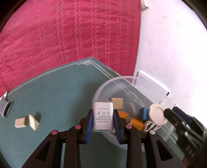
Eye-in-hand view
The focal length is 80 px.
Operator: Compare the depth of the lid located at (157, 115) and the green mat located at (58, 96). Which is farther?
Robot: the green mat
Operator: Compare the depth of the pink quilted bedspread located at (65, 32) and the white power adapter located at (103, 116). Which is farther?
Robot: the pink quilted bedspread
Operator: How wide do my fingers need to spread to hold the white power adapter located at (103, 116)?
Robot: 1.1 in
